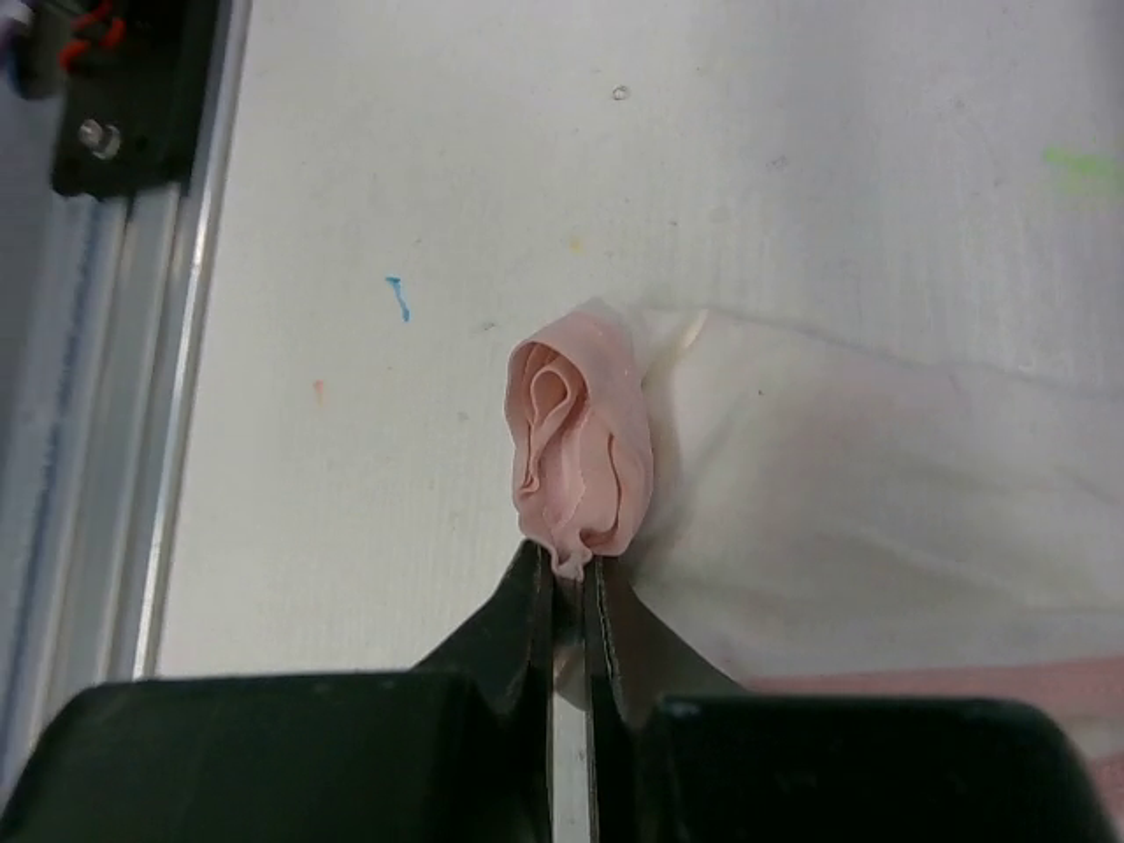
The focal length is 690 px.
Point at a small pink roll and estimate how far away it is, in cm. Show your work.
Location: (582, 448)
Endpoints: (567, 316), (591, 559)
Apparent size = sqrt((591 - 567)**2 + (559 - 316)**2) = 244 px
Physical size ~ 5.0 cm
Distance = focal length * physical size / apparent size = 690 * 5.0 / 244 = 14.1 cm
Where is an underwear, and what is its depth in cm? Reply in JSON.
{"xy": [845, 473], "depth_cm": 13.5}
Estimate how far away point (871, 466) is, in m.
0.133
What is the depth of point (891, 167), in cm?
14.2
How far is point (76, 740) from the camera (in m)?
0.032
